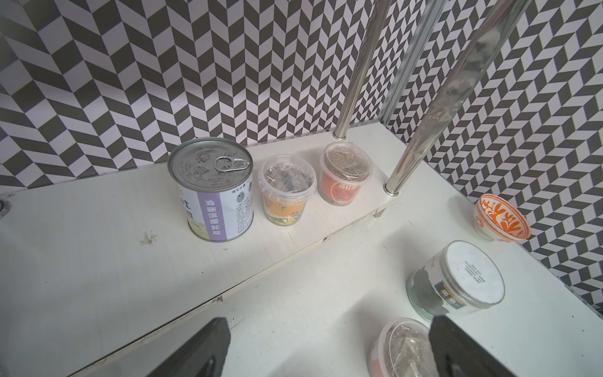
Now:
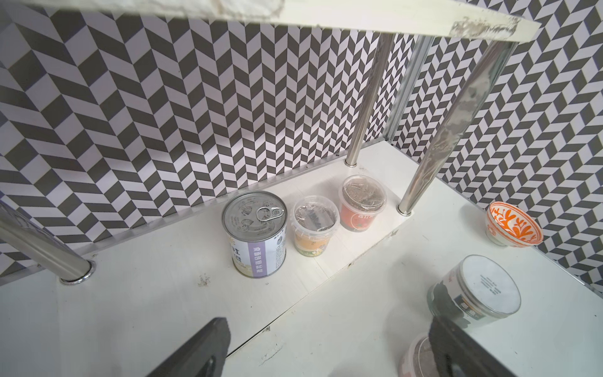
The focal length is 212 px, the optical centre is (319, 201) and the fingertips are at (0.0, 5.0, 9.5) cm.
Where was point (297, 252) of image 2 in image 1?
[266, 219]
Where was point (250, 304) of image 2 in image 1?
[202, 269]
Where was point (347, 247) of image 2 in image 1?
[324, 220]
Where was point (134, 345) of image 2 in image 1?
[47, 305]
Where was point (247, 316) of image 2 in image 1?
[195, 283]
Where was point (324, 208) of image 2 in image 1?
[300, 171]
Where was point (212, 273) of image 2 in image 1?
[160, 232]
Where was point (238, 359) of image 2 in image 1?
[179, 329]
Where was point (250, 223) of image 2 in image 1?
[204, 171]
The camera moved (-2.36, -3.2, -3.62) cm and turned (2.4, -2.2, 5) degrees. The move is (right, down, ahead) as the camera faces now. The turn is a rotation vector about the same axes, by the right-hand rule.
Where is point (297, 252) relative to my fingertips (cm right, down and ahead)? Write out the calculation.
Match in image 1: (266, 219)
Lens distortion: small
With the camera's turn undone = (266, 219) rotated by (-2.4, 2.2, -5) degrees = (276, 232)
Parallax in x = 276 - 297 = -21 px
Pixels from centre = 276 - 319 = -43 px
Depth = (focal length * move right - pixels from centre * move ahead) / parallax = (212 * (-2.36) - (-43) * (-3.62)) / (-21) = (-500.32 - 155.66) / (-21) = -655.98 / (-21) = 31.2 cm
Right of the camera ≈ -3.2 cm
Down from the camera ≈ 7.1 cm
From the fingertips = (right, down, depth) - fingertips = (-3.2, 7.1, 31.2) - (0.0, 5.0, 9.5) = (-3.2, 2.1, 21.7) cm
Is that point where the fingertips would close? no
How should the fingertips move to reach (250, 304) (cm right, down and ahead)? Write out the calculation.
Match in image 1: (202, 269)
Lens distortion: small
With the camera's turn undone = (202, 269) rotated by (-2.4, 2.2, -5) degrees = (217, 287)
Parallax in x = 217 - 250 = -33 px
Pixels from centre = 217 - 319 = -102 px
Depth = (focal length * move right - pixels from centre * move ahead) / parallax = (212 * (-2.36) - (-102) * (-3.62)) / (-33) = (-500.32 - 369.24) / (-33) = -869.56 / (-33) = 26.4 cm
Right of the camera ≈ -8.6 cm
Down from the camera ≈ 12.0 cm
From the fingertips = (right, down, depth) - fingertips = (-8.6, 12.0, 26.4) - (0.0, 5.0, 9.5) = (-8.6, 7.0, 16.9) cm
Is that point where the fingertips would close? no
